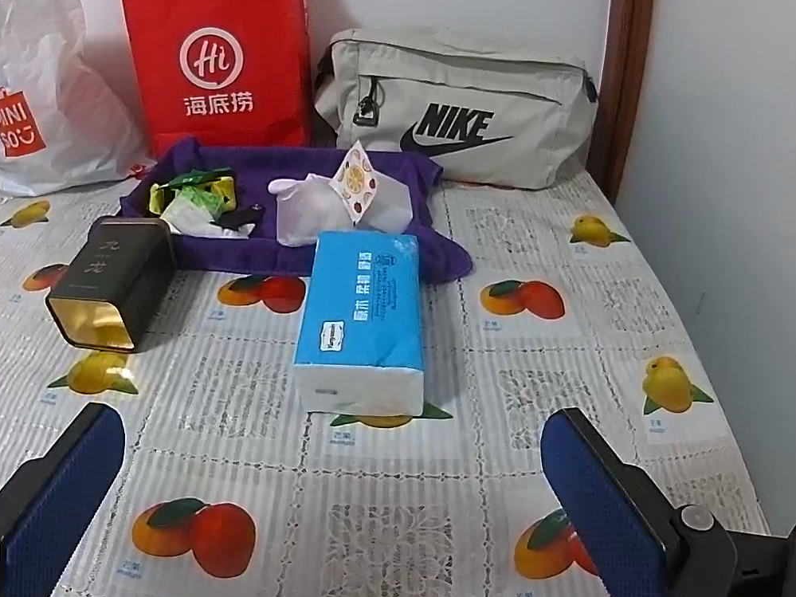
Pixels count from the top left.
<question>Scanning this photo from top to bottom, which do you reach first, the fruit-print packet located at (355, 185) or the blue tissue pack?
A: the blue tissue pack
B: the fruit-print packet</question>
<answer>B</answer>
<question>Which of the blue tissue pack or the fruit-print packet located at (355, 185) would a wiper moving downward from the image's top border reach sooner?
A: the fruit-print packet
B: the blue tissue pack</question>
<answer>A</answer>
